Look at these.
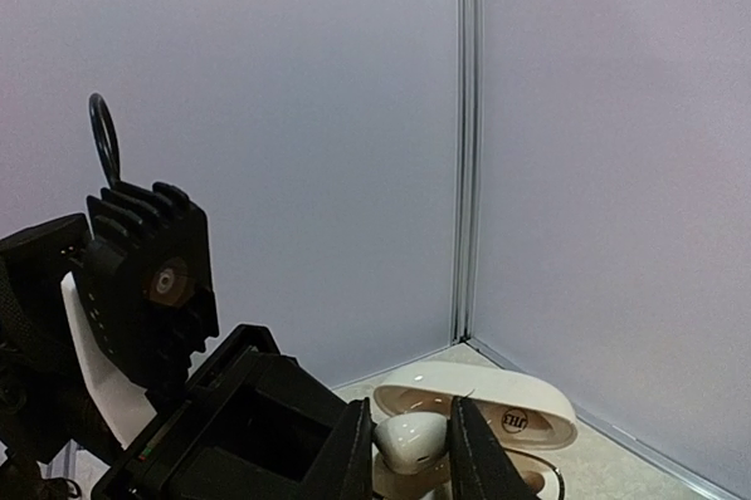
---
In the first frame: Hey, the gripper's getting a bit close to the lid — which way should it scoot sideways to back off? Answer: left
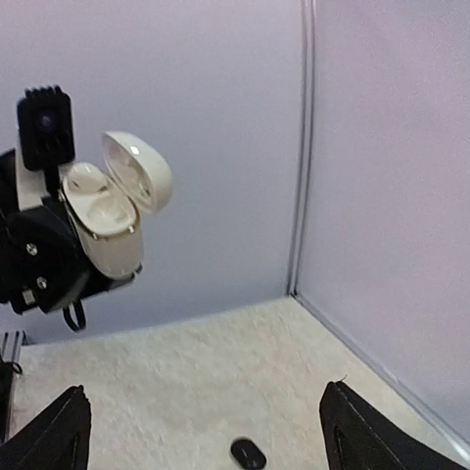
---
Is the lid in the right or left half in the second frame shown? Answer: left
